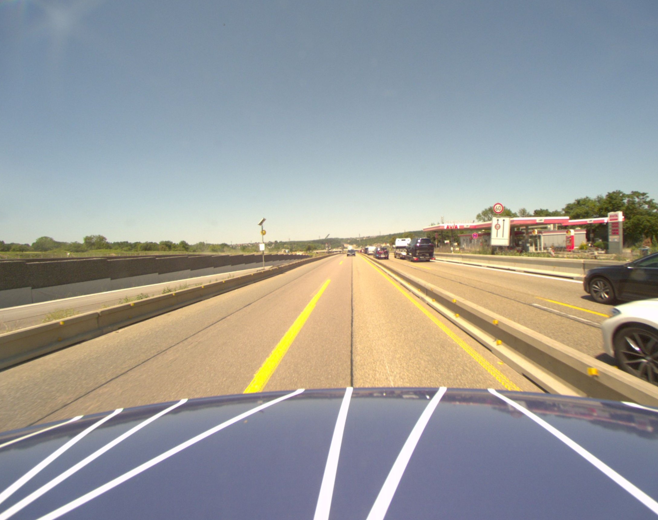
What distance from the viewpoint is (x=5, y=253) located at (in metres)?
79.8

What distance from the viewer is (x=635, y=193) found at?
49225mm

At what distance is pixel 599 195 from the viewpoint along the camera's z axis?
202 feet

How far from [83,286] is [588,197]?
104m

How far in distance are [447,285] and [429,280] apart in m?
1.49

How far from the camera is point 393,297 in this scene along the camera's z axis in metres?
8.75

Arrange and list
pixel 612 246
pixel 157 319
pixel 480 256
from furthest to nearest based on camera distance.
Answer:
pixel 612 246
pixel 480 256
pixel 157 319

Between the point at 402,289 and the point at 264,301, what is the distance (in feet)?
16.6

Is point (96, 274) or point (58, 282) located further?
point (96, 274)

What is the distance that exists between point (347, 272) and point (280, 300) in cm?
916

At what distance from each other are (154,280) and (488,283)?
187 ft

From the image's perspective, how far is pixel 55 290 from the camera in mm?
37159

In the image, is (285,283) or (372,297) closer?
(372,297)

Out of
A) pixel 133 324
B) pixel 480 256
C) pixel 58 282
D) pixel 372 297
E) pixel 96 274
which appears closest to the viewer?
pixel 133 324

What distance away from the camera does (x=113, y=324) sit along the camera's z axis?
6.53 meters

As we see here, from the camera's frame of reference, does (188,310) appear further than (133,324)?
Yes

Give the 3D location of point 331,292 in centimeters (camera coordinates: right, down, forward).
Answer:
(18, 118, 1041)

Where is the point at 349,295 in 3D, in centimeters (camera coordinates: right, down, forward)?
(76, 120, 944)

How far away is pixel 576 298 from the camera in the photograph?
7487 mm

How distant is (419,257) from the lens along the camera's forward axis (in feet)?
86.0

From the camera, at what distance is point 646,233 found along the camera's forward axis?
5035 centimetres

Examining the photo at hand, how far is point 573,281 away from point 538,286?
87.6 inches

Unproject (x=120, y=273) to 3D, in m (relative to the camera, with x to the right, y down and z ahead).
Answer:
(-32.61, 2.00, 46.76)
